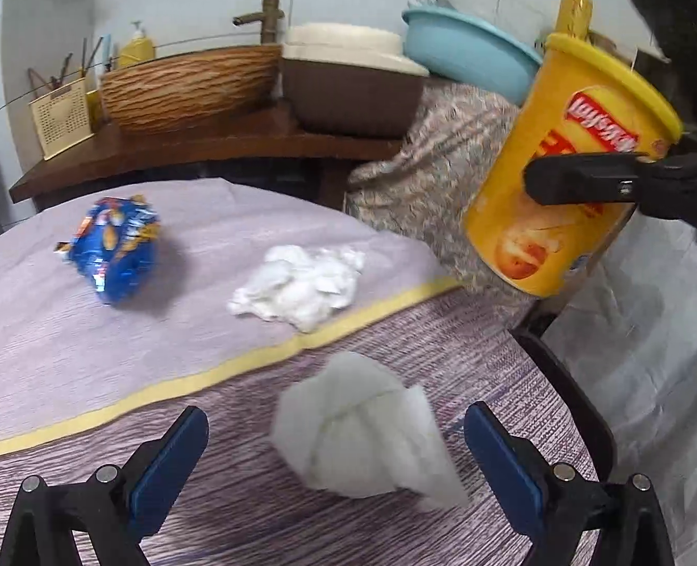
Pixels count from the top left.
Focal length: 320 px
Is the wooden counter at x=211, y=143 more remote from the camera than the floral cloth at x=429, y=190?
No.

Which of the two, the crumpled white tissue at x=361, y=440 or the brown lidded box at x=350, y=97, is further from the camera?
The more distant is the brown lidded box.

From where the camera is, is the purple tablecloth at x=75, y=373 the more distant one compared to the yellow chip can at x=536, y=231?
Yes.

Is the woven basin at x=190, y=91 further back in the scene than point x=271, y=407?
Yes.

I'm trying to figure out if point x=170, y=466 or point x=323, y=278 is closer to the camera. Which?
I'd say point x=170, y=466.

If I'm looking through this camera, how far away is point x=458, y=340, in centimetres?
The camera is 21.1 centimeters from point x=458, y=340.

